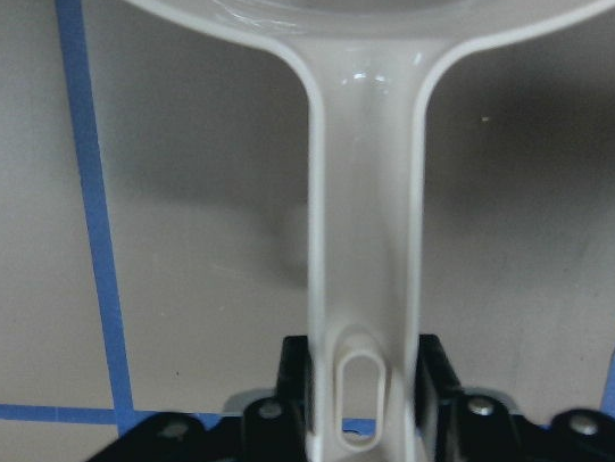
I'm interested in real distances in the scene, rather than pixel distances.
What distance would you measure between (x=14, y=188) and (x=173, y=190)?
0.224 ft

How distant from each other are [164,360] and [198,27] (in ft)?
0.53

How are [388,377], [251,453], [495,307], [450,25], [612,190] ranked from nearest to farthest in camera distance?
[251,453]
[388,377]
[450,25]
[612,190]
[495,307]

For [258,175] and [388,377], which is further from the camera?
[258,175]

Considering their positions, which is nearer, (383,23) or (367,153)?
(367,153)

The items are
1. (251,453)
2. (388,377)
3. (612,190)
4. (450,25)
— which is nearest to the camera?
(251,453)

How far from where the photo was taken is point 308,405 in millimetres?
137

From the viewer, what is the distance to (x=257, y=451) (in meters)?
0.09

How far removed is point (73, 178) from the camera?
0.740 feet

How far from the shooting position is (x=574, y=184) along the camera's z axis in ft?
0.70

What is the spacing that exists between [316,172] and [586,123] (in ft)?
0.40

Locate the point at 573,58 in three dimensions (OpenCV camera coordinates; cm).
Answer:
(10.0, -6.5, 19.6)

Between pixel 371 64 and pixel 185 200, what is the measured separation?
107mm

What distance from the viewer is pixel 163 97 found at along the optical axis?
0.694 ft

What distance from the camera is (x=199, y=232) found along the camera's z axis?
0.23m

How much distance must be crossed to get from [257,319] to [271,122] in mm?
90

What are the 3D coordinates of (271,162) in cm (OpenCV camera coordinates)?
(-1.5, -2.8, 21.8)

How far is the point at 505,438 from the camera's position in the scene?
9.5 centimetres

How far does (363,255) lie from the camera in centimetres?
15.8

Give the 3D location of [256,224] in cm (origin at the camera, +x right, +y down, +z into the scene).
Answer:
(-2.2, -0.3, 22.8)

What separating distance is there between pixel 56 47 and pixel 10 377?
0.16 metres

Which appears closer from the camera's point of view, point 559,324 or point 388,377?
point 388,377

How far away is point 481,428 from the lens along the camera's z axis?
0.329 feet
